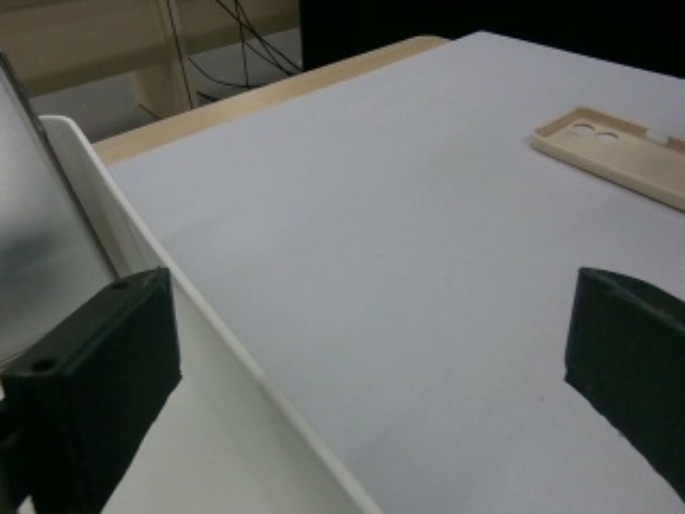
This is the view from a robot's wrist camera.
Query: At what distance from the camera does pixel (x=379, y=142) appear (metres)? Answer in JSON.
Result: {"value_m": 0.410}
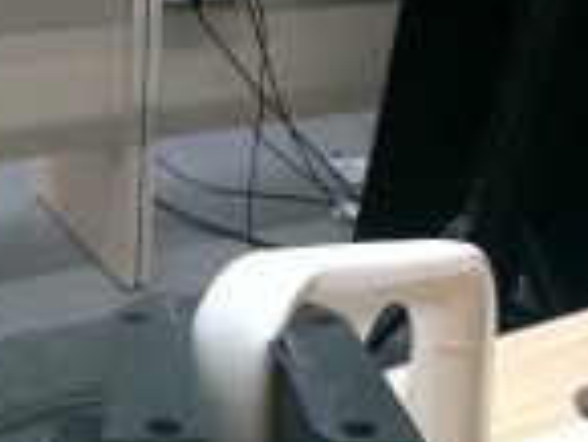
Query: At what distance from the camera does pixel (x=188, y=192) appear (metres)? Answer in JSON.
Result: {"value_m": 2.264}
